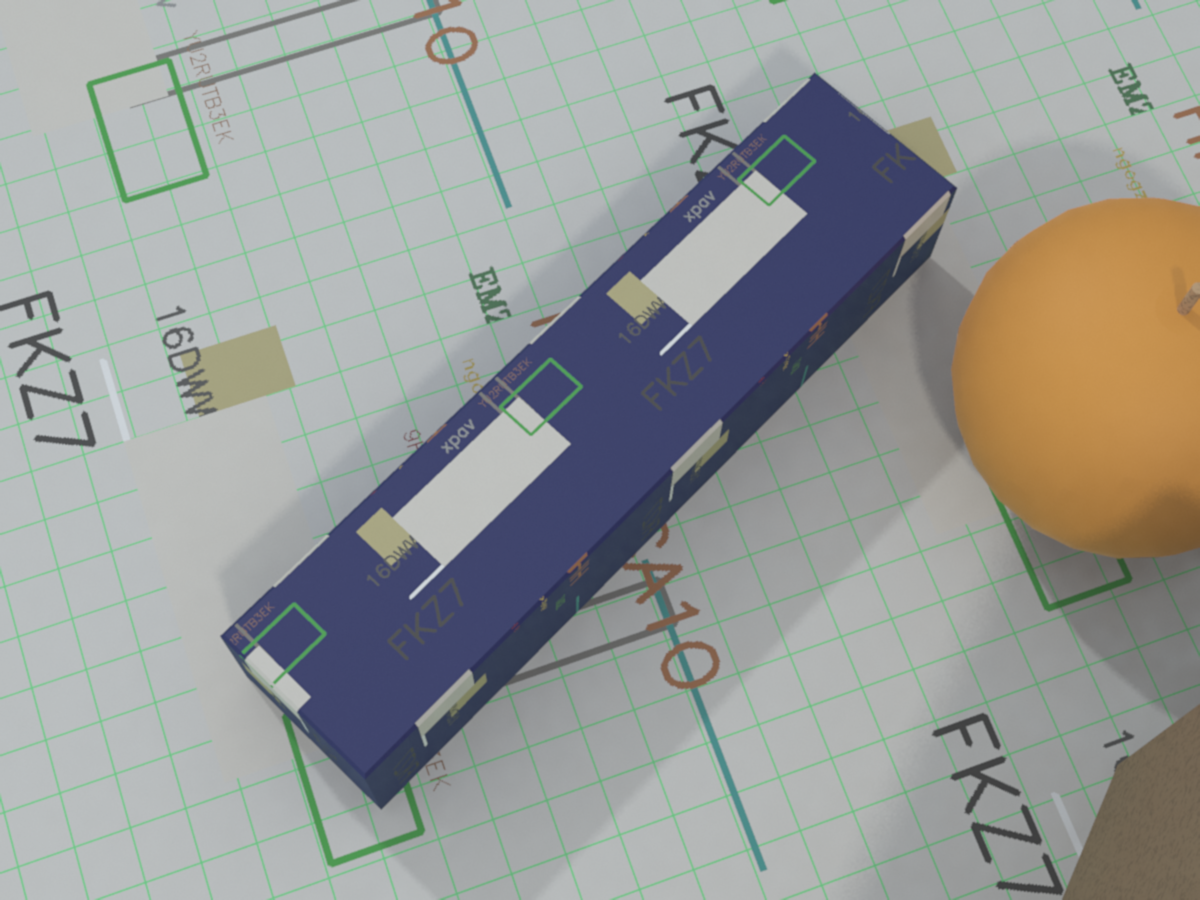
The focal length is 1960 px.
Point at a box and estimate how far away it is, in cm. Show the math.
Location: (590, 439)
Endpoints: (297, 725), (887, 131)
Apparent span = sqrt((887 - 297)**2 + (725 - 131)**2) = 837 px
Real span ~ 18.5 cm
Depth = focal length * real span / apparent span = 1960 * 18.5 / 837 = 43.3 cm
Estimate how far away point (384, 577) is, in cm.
40.7
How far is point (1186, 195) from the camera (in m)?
0.482
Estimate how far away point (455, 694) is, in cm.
40.3
